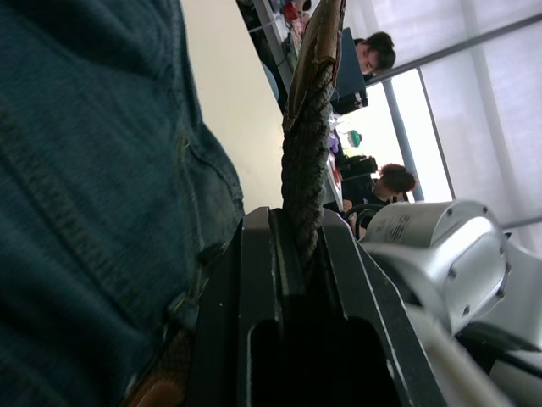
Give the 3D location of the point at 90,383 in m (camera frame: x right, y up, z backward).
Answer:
(-0.069, -0.071, -0.127)

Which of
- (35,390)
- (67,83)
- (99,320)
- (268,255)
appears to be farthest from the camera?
(67,83)

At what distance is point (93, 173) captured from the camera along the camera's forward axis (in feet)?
0.568

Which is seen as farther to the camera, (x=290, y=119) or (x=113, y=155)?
(x=113, y=155)

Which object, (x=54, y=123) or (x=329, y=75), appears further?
(x=54, y=123)

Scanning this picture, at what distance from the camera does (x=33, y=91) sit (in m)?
0.151

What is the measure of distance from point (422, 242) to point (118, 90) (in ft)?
0.655

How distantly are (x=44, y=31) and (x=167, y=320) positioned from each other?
155 millimetres

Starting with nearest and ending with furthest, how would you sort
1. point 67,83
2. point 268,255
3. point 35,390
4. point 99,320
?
point 268,255
point 35,390
point 99,320
point 67,83

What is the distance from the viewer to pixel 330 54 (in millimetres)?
73

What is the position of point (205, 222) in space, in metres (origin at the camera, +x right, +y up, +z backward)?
(-0.045, -0.015, -0.237)

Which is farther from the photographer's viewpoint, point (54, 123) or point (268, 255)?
point (54, 123)

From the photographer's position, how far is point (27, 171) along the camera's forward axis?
138 millimetres

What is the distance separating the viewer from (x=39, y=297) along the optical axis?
0.121m

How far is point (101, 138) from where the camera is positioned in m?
0.186

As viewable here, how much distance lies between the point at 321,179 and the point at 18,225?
0.121m

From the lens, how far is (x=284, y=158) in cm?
8.1

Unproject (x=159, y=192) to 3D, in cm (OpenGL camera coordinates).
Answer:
(-7.2, 0.5, -21.8)

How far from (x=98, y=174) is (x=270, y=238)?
14.2 centimetres

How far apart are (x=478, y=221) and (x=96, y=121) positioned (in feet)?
0.691

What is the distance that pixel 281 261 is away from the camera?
65mm

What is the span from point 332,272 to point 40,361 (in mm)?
115

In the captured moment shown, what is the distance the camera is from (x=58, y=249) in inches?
5.41
